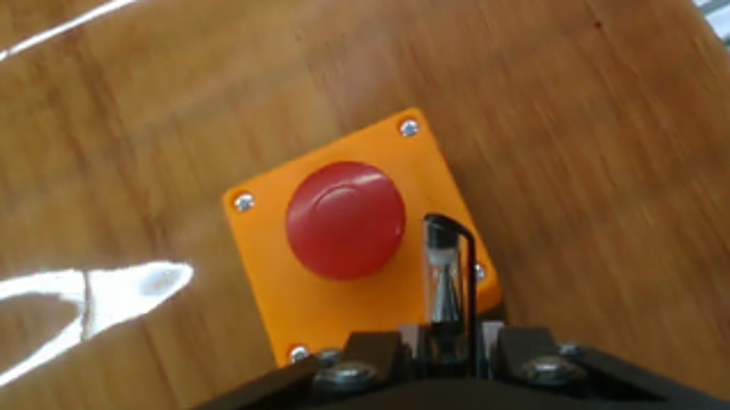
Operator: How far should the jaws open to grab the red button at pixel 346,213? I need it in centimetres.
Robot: 3.9 cm
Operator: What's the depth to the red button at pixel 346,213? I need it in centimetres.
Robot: 33.7 cm
